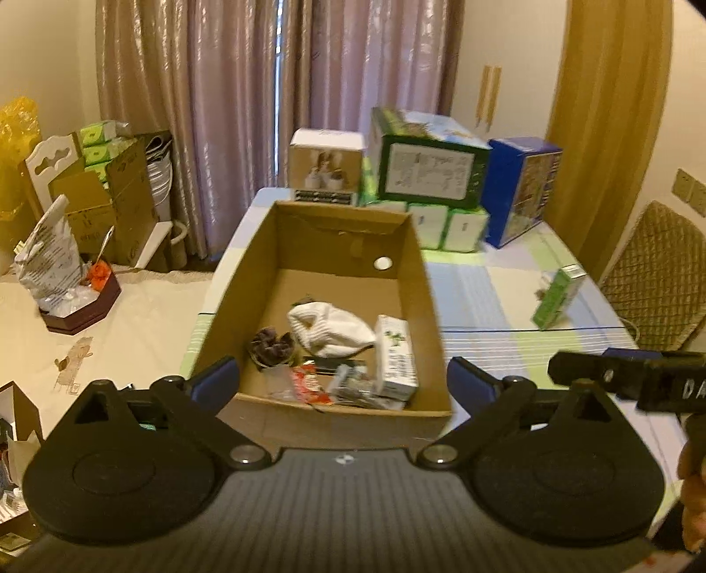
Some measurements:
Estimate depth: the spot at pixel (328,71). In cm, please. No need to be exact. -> roughly 129 centimetres
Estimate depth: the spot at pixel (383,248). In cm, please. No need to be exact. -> roughly 53 centimetres
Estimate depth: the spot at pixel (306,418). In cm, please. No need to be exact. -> roughly 24 centimetres
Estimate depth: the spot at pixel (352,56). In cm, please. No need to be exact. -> roughly 125 centimetres
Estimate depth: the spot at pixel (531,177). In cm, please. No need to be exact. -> roughly 61 centimetres
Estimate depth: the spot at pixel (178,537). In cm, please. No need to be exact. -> roughly 3 centimetres
